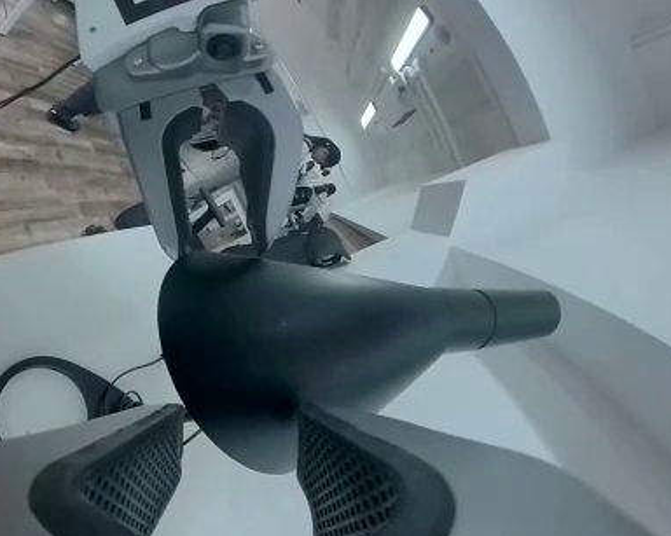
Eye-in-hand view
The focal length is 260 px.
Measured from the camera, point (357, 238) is 286cm away.
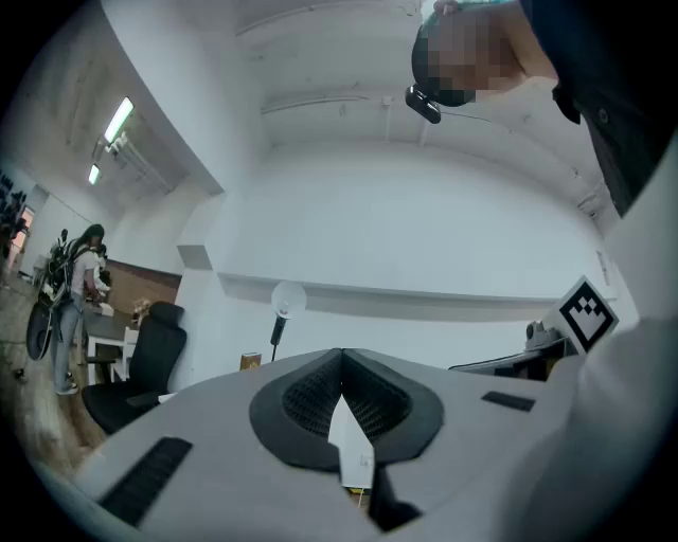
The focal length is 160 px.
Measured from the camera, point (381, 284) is 89cm away.
